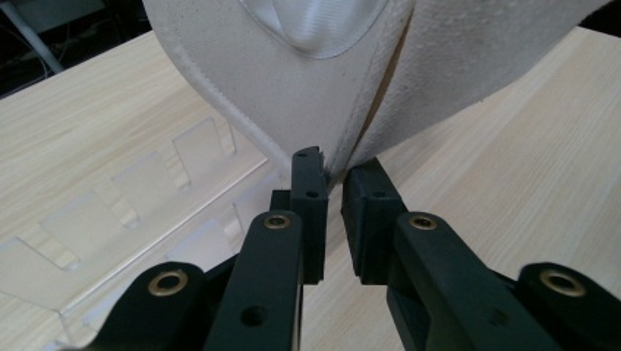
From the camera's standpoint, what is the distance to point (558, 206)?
21.7cm

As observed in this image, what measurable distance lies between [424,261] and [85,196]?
0.589ft

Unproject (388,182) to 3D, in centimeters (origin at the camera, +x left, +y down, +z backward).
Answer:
(-2.2, 0.2, -9.1)

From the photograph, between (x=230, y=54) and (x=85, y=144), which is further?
(x=85, y=144)

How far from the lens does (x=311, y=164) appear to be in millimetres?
103

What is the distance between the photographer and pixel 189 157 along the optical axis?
0.678 ft

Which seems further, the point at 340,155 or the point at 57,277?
the point at 57,277

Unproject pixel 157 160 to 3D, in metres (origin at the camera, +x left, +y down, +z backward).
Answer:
(0.091, -0.009, -0.188)

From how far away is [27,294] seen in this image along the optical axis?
0.18m

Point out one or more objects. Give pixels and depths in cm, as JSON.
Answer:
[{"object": "rack", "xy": [145, 190], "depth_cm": 19.4}]

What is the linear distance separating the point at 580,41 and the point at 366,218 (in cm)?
39.6

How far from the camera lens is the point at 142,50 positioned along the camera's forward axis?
38.5 cm

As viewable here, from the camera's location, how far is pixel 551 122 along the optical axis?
26.5 cm

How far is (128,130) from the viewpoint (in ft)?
0.98

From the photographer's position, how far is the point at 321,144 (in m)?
0.13

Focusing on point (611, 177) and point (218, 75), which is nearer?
point (218, 75)

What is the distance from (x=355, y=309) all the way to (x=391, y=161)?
117 millimetres

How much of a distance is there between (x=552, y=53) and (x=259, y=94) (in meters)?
0.33
